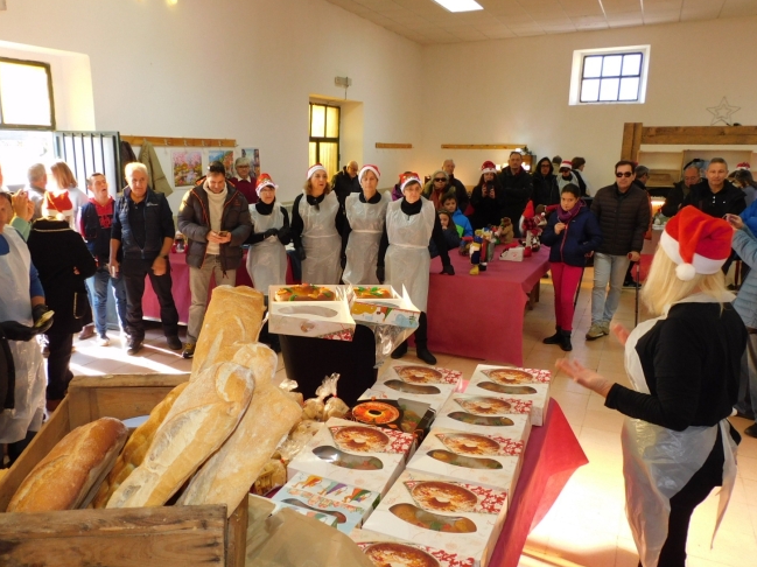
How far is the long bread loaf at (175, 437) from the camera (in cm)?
79.8
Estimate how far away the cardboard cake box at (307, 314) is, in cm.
214.6
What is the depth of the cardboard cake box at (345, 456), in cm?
139.0
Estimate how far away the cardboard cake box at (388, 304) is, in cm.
219.9
